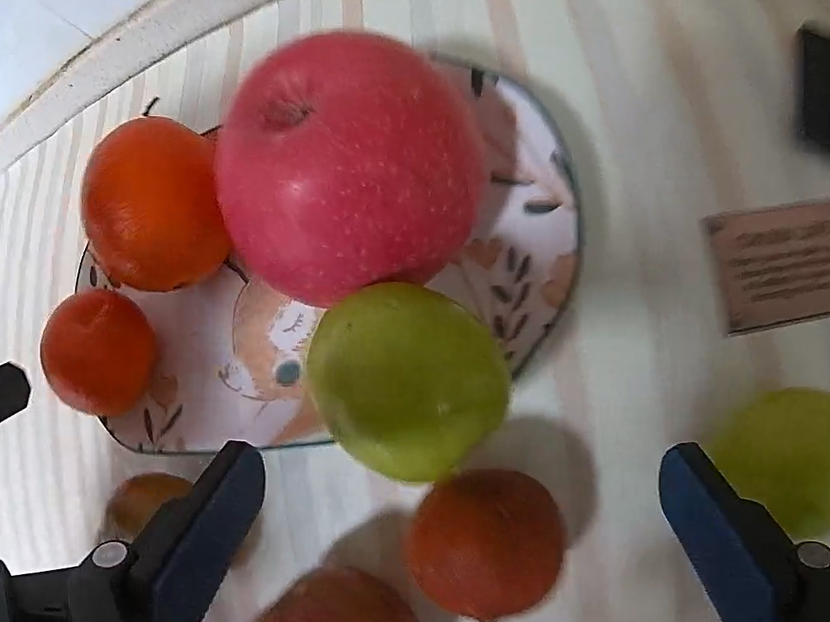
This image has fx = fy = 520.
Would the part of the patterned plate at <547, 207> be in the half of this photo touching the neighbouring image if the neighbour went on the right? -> yes
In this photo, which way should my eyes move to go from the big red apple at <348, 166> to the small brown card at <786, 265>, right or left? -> right
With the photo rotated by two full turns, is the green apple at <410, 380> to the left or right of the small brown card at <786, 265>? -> left
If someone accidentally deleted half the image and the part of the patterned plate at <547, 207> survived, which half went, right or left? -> left
